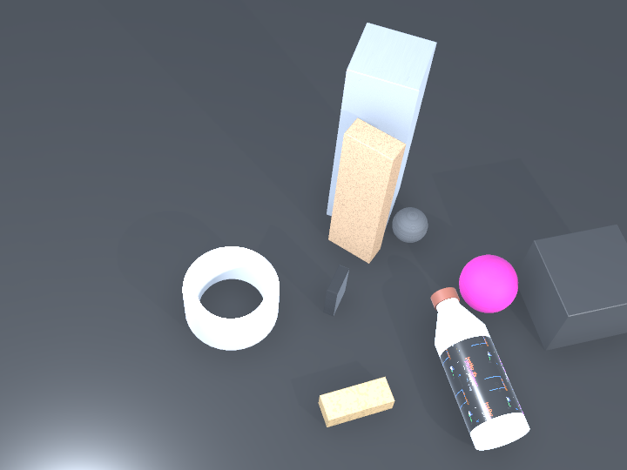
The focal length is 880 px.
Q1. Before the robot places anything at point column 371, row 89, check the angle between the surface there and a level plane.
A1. approximately 90°

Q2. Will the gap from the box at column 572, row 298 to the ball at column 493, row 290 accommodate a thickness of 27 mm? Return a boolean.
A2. false

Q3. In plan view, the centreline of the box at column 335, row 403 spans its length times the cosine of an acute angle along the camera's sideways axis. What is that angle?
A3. approximately 18°

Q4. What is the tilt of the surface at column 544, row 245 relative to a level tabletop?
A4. approximately 0°

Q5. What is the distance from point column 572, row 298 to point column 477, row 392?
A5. approximately 146 mm

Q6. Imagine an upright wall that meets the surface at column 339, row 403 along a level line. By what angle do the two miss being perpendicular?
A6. approximately 0°

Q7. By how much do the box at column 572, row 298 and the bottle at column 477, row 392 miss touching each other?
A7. approximately 69 mm

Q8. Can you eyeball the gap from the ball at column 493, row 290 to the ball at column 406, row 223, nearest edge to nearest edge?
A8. approximately 65 mm

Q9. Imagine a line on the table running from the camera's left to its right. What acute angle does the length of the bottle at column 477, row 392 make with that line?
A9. approximately 74°

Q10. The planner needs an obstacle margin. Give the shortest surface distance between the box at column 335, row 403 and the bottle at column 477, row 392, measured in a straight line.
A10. approximately 64 mm

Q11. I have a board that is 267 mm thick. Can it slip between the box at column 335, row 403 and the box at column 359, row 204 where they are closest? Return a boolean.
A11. false

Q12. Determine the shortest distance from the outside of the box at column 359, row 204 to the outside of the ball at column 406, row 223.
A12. approximately 19 mm

